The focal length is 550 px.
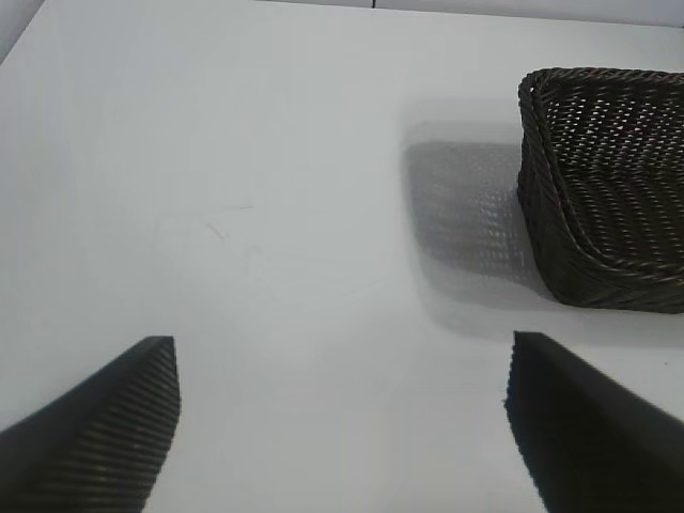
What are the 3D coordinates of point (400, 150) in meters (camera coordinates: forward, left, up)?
(0.517, -0.049, 0.087)

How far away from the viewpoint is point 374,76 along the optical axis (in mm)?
582

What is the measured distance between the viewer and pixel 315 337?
388mm

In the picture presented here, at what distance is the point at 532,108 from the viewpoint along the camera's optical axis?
41.9 centimetres

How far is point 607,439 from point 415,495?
27.0 centimetres

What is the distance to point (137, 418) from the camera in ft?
0.32

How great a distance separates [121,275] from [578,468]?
37.2 centimetres

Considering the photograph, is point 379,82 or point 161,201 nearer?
point 161,201

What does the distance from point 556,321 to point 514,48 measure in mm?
359

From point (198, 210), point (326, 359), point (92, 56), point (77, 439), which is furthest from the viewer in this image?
point (92, 56)

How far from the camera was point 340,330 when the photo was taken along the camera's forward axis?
39.3 centimetres

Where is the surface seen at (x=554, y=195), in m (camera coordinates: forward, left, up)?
(0.376, -0.140, 0.032)

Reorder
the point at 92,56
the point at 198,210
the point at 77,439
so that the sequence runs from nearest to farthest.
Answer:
1. the point at 77,439
2. the point at 198,210
3. the point at 92,56

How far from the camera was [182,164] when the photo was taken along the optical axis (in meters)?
0.48

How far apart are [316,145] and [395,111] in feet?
0.31

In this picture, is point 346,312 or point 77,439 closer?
point 77,439

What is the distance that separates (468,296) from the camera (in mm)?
420

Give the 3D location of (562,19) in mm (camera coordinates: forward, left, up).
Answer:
(693, -267, 278)

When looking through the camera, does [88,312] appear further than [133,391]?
Yes

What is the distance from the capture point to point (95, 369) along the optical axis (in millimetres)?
359

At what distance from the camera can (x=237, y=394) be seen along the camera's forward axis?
35.8 cm

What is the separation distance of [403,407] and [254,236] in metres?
0.18

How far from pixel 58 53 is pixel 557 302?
527 millimetres
